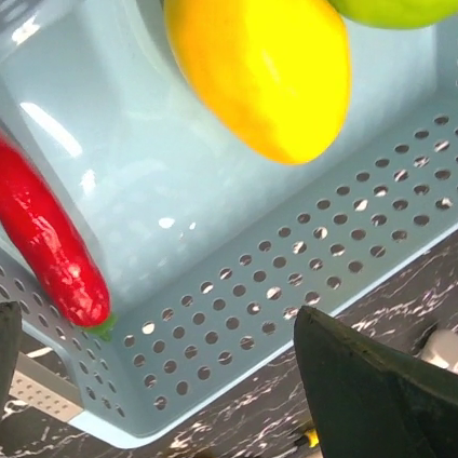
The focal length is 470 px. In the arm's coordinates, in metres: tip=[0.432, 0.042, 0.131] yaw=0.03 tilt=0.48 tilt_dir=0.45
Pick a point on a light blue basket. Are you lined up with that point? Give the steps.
Light blue basket: at (318, 213)
Where the gripper would land: (61, 167)
Error right in the picture ≈ 0.148 m
Error up in the picture ≈ -0.052 m
Picture right, in the arm's axes = (cos(yaw), sin(yaw)) = (cos(0.03), sin(0.03)) = (1.000, 0.030)
Picture up, in the arm's axes = (-sin(yaw), cos(yaw)) = (-0.030, 1.000)
Move = error right · picture right + error up · picture up = 0.148 · (1.000, 0.030) + (-0.052) · (-0.030, 1.000) = (0.150, -0.048) m
Target = tip + move = (0.432, 0.042) + (0.150, -0.048) = (0.582, -0.006) m
Distance to move = √(0.150² + (-0.048)²) = 0.157 m
Lined up (within 0.02 m)? 0.157 ≥ 0.02, so no
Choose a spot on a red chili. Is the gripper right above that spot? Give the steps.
Red chili: at (27, 213)
Where the gripper would land: (61, 167)
Error right in the picture ≈ -0.023 m
Error up in the picture ≈ -0.003 m
Picture right, in the arm's axes = (cos(yaw), sin(yaw)) = (cos(0.03), sin(0.03)) = (1.000, 0.030)
Picture up, in the arm's axes = (-sin(yaw), cos(yaw)) = (-0.030, 1.000)
Move = error right · picture right + error up · picture up = -0.023 · (1.000, 0.030) + (-0.003) · (-0.030, 1.000) = (-0.023, -0.004) m
Target = tip + move = (0.432, 0.042) + (-0.023, -0.004) = (0.409, 0.038) m
Distance to move = √((-0.023)² + (-0.004)²) = 0.023 m
Lined up (within 0.02 m)? 0.023 ≥ 0.02, so no
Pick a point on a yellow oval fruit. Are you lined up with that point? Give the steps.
Yellow oval fruit: at (258, 67)
Where the gripper would land: (61, 167)
Error right in the picture ≈ 0.073 m
Error up in the picture ≈ 0.051 m
Picture right, in the arm's axes = (cos(yaw), sin(yaw)) = (cos(0.03), sin(0.03)) = (1.000, 0.030)
Picture up, in the arm's axes = (-sin(yaw), cos(yaw)) = (-0.030, 1.000)
Move = error right · picture right + error up · picture up = 0.073 · (1.000, 0.030) + 0.051 · (-0.030, 1.000) = (0.071, 0.053) m
Target = tip + move = (0.432, 0.042) + (0.071, 0.053) = (0.503, 0.095) m
Distance to move = √(0.071² + 0.053²) = 0.089 m
Lined up (within 0.02 m)? 0.089 ≥ 0.02, so no
